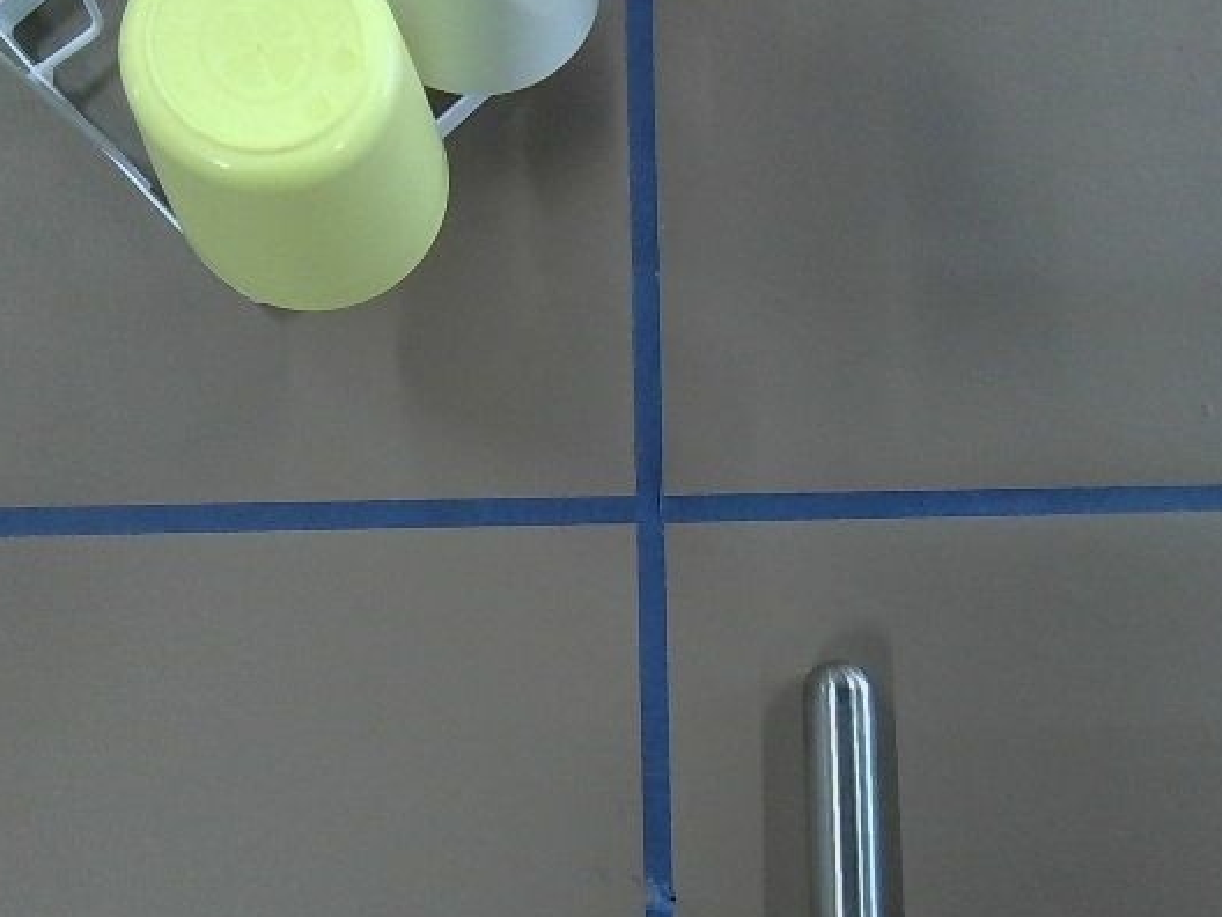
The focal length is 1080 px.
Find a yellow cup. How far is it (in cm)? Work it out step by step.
Position in the image: (267, 70)
Edges: (155, 169), (411, 66)
Size in the image = sqrt((411 - 155)^2 + (169 - 66)^2) = 276 px
True size ≈ 5.9 cm
Distance from the camera = focal length * true size / size in the image = 1080 * 5.9 / 276 = 23.1 cm
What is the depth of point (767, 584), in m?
0.383
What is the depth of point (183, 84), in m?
0.218
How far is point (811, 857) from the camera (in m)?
0.376
